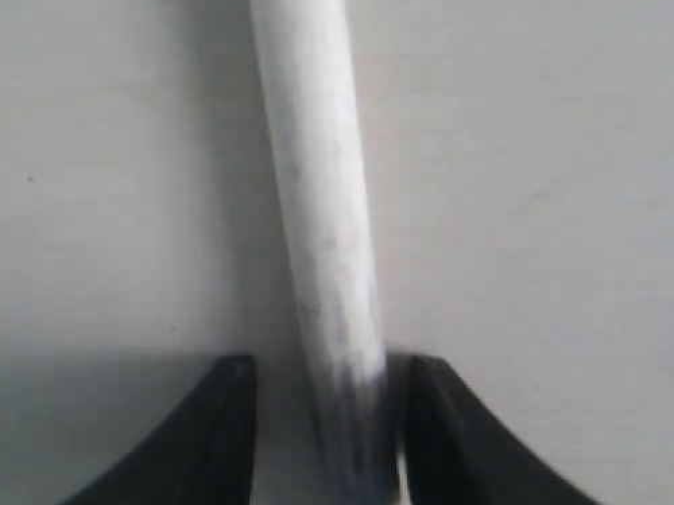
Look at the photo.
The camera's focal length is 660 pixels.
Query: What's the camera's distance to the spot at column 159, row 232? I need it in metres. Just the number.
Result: 0.117
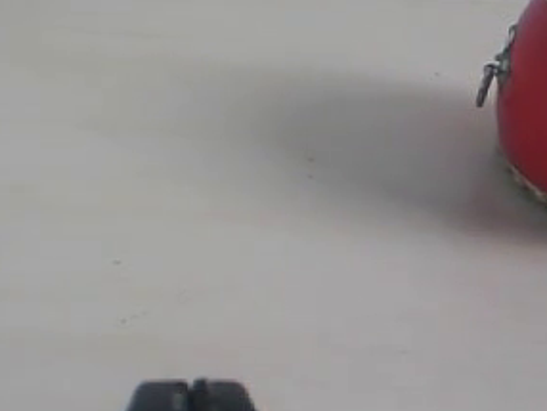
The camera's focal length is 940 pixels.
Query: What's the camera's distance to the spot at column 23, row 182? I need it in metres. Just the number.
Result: 0.450
